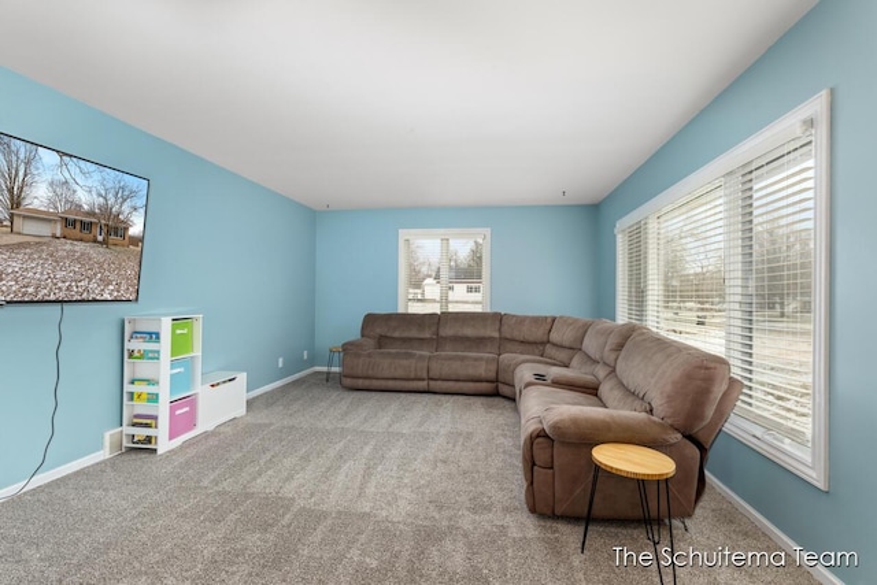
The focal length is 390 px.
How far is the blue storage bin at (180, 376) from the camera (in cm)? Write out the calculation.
Endpoints: (180, 359), (180, 396)
Actual span ≈ 29.9 cm
Apparent span = 396 - 359 = 37 px
Distance = focal length * actual span / apparent span = 390 * 29.9 / 37 = 315.2 cm
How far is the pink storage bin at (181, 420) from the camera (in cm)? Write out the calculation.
Endpoints: (196, 396), (169, 440)
Actual span ≈ 41.4 cm
Apparent span = sqrt((196 - 169)^2 + (440 - 396)^2) = 52 px
Distance = focal length * actual span / apparent span = 390 * 41.4 / 52 = 310.5 cm
